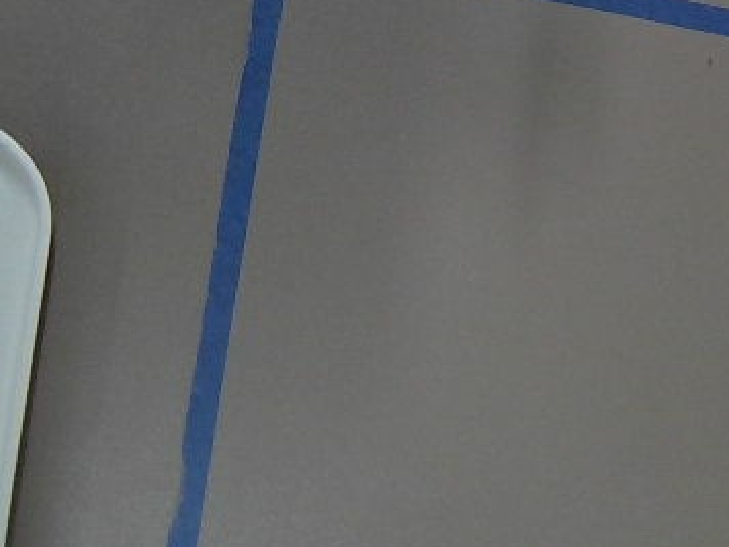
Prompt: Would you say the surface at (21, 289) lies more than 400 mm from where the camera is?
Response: Nope

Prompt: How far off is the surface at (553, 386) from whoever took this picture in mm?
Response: 344 mm

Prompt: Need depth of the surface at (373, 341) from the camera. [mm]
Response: 333 mm

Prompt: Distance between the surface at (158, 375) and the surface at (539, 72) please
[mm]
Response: 170 mm

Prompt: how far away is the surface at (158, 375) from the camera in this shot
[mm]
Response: 324 mm

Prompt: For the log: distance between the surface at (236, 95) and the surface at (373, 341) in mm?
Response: 97 mm

